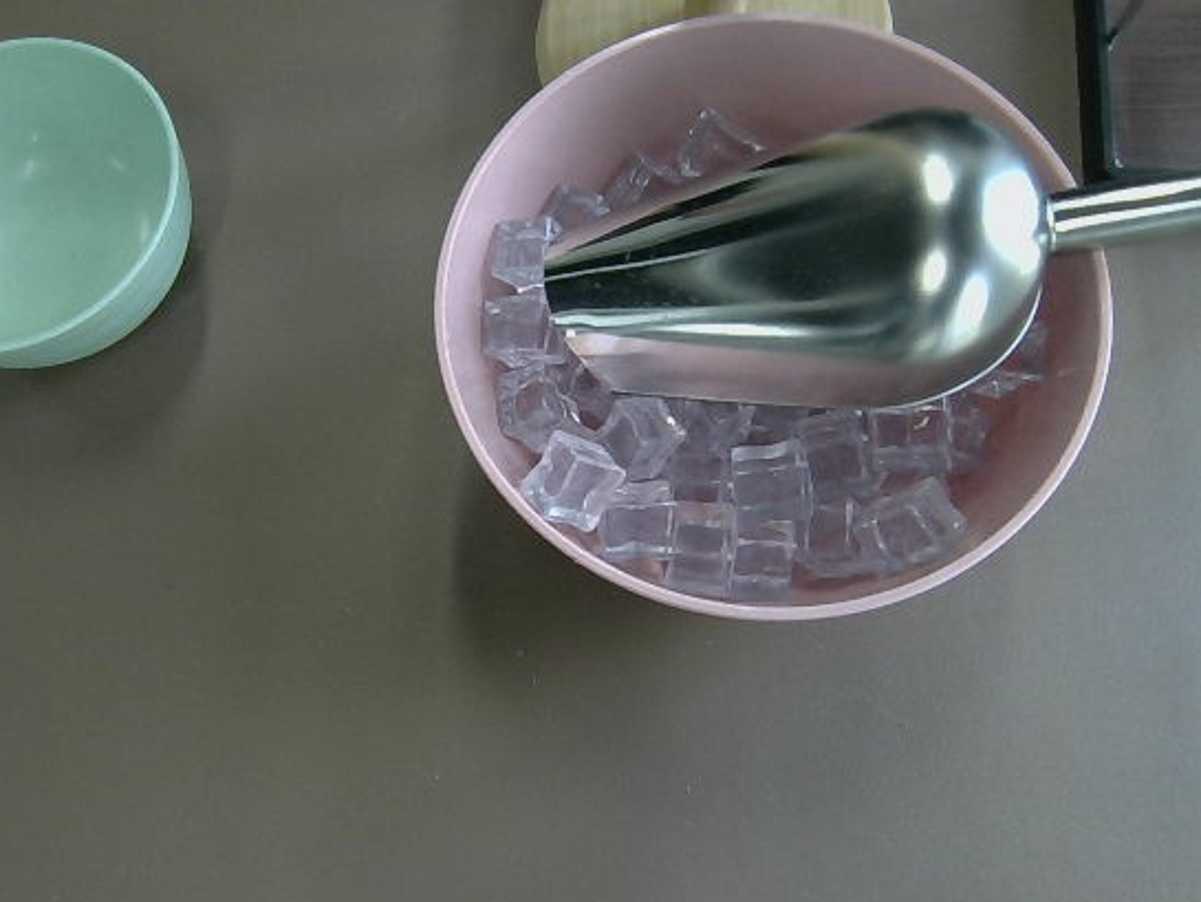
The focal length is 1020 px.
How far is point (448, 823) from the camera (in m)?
0.364
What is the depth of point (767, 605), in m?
0.308
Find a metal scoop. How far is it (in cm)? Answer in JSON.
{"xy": [864, 270], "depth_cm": 28.9}
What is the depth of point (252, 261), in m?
0.428
